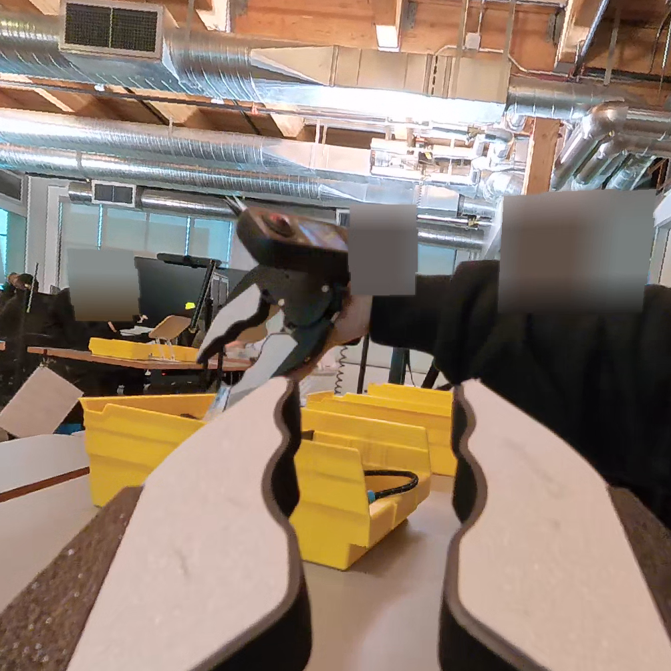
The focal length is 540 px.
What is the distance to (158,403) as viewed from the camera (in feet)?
1.954

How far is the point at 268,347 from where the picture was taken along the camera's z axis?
1.561 feet

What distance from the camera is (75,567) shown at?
7.5 centimetres

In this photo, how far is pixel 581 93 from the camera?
363.2 centimetres

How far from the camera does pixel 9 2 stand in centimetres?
494.0

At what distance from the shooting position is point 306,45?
3892 mm

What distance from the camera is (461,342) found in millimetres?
472

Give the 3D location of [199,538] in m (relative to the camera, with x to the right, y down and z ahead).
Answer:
(-0.020, 0.032, 0.079)

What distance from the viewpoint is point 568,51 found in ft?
12.927

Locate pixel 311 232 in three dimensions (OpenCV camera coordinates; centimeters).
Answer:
(-1.5, -6.9, 43.0)

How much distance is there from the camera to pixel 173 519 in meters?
0.083

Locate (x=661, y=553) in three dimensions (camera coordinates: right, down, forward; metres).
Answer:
(0.048, 0.033, 0.071)
